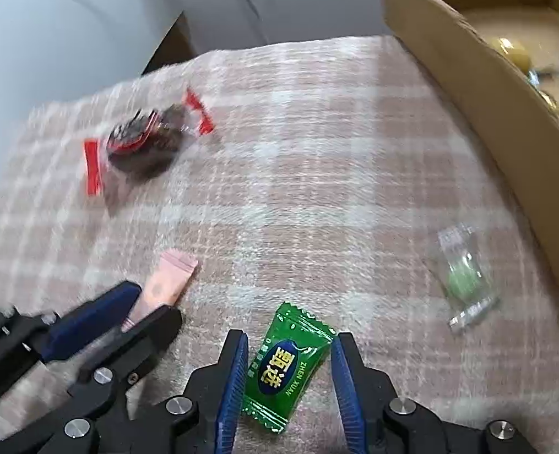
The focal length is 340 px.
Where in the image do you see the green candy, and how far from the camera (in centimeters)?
(287, 368), 11.5 centimeters

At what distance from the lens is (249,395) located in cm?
11.5

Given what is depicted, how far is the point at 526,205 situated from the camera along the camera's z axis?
11.1 centimetres

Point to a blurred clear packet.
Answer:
[463, 276]

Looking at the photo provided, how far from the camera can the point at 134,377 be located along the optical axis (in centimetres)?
11.1

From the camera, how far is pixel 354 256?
0.133 meters

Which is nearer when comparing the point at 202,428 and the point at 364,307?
the point at 202,428

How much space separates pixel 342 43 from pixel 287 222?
0.428 feet

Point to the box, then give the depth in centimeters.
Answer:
(558,216), 8.5 centimeters

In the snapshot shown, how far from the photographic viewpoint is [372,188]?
0.144 metres

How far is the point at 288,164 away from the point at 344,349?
9.2 centimetres

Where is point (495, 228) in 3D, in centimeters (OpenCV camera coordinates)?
(8.9, -0.1, 12.1)

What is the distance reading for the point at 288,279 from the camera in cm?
13.7

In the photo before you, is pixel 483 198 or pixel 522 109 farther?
pixel 483 198

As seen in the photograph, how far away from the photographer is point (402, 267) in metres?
0.126

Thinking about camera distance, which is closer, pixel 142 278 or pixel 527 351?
pixel 527 351

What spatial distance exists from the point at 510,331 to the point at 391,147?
0.096 metres

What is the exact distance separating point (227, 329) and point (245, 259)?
0.103 feet

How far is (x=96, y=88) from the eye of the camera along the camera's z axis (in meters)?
0.401

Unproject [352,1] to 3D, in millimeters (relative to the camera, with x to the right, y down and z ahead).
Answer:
(125, -400, 491)
